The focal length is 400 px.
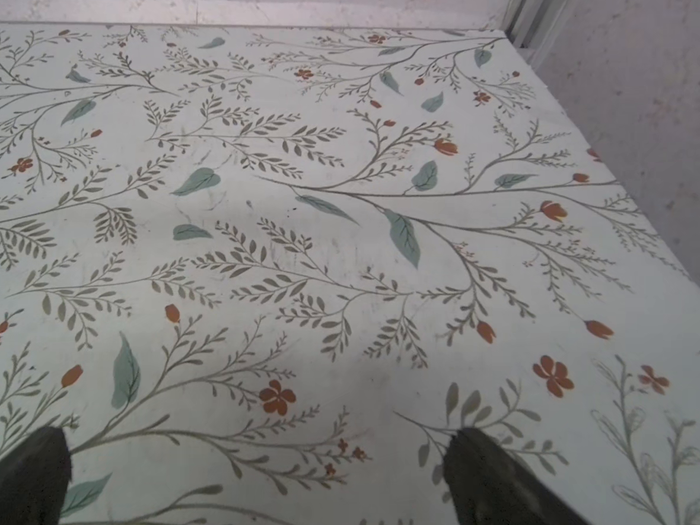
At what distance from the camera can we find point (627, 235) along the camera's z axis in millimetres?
278

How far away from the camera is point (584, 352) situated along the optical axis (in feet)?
0.741

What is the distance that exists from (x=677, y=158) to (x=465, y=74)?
0.500 feet

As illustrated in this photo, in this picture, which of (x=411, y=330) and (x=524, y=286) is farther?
(x=524, y=286)

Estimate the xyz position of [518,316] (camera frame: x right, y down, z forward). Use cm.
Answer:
(8.1, 2.4, 22.9)

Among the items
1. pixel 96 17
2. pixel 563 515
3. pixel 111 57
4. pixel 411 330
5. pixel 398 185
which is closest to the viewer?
pixel 563 515

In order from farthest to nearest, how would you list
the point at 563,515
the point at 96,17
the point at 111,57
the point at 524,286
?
1. the point at 96,17
2. the point at 111,57
3. the point at 524,286
4. the point at 563,515

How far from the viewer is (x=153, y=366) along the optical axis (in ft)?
0.567

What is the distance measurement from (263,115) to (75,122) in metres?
0.138

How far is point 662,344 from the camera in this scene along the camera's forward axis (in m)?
0.237

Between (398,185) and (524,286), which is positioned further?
(398,185)

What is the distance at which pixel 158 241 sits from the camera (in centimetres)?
20.8

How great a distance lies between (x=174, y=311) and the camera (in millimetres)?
189

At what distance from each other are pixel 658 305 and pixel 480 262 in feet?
0.288

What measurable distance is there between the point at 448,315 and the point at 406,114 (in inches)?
6.33

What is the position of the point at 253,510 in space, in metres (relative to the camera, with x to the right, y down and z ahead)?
(-0.038, 0.087, 0.155)

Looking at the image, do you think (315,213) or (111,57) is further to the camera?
(111,57)

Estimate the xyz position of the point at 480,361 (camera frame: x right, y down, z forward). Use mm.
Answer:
(58, 42, 210)

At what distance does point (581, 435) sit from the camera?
0.202m

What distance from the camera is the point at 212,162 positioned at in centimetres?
24.9

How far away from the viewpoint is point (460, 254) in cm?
24.5

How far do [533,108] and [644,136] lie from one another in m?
0.079

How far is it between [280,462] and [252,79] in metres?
0.265
